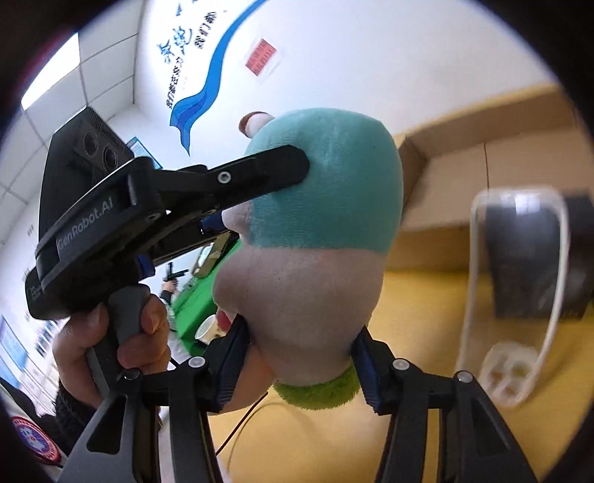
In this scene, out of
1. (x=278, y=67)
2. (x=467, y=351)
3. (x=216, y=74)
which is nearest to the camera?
(x=467, y=351)

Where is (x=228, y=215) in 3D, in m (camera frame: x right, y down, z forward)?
(-0.036, -0.021, 0.113)

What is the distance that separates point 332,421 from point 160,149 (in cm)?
281.0

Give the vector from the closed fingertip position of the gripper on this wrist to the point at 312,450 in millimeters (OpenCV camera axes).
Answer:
(14, 167, 46)

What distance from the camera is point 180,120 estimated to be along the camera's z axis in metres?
1.67

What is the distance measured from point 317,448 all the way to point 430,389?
0.19 meters

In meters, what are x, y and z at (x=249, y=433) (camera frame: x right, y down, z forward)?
(-0.070, 0.252, 0.248)

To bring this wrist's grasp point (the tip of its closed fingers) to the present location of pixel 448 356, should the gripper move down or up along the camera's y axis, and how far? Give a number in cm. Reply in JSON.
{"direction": "down", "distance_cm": 5.6}

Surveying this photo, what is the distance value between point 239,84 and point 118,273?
4.855ft

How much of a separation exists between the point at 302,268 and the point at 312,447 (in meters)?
0.21

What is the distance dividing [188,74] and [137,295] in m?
1.92

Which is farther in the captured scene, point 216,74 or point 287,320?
point 216,74

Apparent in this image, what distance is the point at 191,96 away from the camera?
134.8 centimetres

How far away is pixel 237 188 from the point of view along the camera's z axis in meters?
0.08

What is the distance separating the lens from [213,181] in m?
0.07

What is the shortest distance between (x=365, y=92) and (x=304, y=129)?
99.9 centimetres

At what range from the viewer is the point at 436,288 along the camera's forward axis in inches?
8.97

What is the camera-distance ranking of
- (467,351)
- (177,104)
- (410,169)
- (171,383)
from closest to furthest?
(171,383) → (467,351) → (410,169) → (177,104)

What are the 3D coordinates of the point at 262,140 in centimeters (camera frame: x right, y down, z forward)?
(-1.9, -5.9, 10.6)

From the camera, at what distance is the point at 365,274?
0.328ft

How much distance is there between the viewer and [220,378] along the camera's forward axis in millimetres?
73

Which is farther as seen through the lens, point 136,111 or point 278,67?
point 136,111

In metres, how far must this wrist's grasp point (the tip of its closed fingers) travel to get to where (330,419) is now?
0.16

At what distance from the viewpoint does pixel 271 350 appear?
109mm

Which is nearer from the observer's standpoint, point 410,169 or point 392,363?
point 392,363

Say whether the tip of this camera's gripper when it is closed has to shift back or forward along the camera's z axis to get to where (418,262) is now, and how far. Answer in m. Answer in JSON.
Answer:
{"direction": "forward", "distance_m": 0.143}

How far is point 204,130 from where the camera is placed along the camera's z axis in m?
1.62
